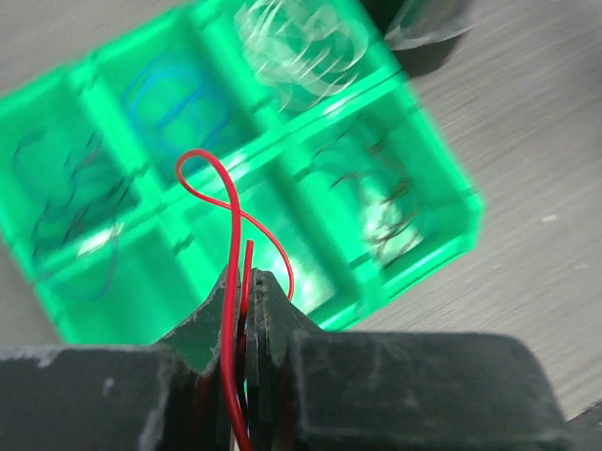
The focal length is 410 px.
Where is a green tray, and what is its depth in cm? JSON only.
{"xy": [337, 159], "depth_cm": 43.3}
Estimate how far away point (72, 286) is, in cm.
35.3
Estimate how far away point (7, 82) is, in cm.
42.6
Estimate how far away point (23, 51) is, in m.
0.430
